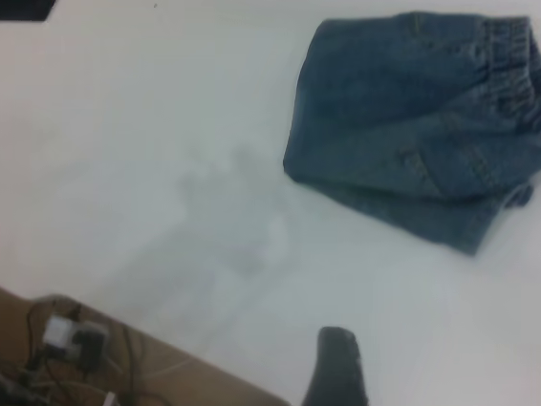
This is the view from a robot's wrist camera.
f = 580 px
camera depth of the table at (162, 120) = 78 cm
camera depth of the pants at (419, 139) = 63 cm
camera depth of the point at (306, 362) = 60 cm
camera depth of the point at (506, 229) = 59 cm
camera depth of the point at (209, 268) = 68 cm
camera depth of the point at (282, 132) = 71 cm
